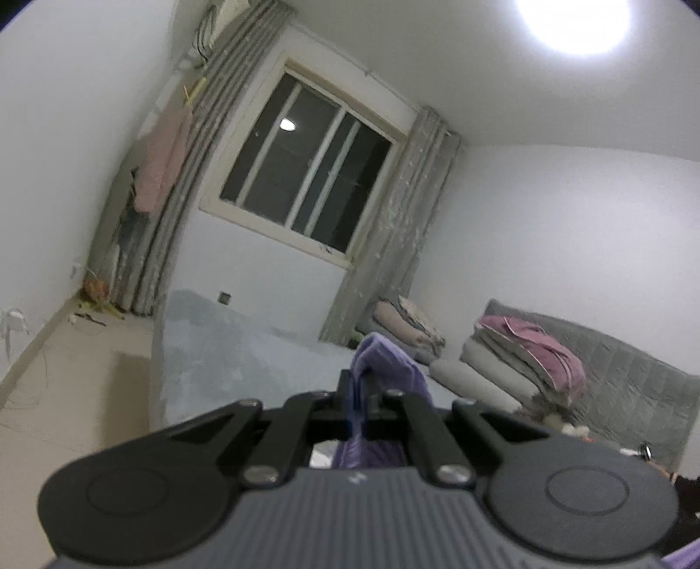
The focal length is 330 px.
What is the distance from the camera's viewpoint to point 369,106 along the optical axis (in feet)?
8.65

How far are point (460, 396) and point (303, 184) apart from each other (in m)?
2.11

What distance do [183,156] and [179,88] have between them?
592mm

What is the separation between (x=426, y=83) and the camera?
240.9 centimetres

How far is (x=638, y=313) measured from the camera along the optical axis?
5.145ft

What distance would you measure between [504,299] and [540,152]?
147.5cm

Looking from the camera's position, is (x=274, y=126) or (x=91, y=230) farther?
(x=274, y=126)

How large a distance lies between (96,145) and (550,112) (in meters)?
3.08

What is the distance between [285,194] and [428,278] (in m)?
1.57

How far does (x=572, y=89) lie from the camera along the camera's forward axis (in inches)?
63.46

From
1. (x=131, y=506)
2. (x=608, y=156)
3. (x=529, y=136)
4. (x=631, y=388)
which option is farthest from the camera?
(x=529, y=136)

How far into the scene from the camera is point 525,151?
8.589ft

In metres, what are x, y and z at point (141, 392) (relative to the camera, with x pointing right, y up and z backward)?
(-0.949, -0.404, -1.168)

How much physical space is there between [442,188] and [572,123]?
5.143ft

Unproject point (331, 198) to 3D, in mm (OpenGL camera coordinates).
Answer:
(-234, 937, -2879)

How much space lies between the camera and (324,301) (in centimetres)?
290.9

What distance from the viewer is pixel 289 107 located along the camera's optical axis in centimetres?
240.7

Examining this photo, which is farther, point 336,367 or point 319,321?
point 319,321

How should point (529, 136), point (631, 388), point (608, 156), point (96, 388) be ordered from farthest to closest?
point (529, 136), point (608, 156), point (631, 388), point (96, 388)

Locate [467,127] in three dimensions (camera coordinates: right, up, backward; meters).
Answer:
(1.121, 1.770, -2.870)

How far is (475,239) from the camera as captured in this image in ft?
9.29

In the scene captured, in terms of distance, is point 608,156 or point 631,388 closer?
point 631,388

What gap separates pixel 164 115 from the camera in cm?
160.9
